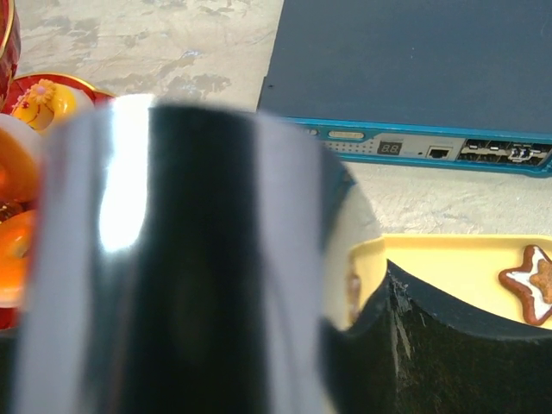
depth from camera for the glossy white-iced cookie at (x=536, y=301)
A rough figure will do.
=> It's roughly 22 centimeters from the lens.
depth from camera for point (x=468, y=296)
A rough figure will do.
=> It's roughly 23 centimeters from the lens.
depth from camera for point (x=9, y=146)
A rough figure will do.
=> It's roughly 26 centimeters from the lens.
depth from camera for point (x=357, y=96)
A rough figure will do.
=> It's roughly 27 centimeters from the lens.
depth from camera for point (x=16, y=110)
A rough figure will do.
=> It's roughly 30 centimeters from the lens.
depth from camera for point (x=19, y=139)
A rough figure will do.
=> It's roughly 26 centimeters from the lens.
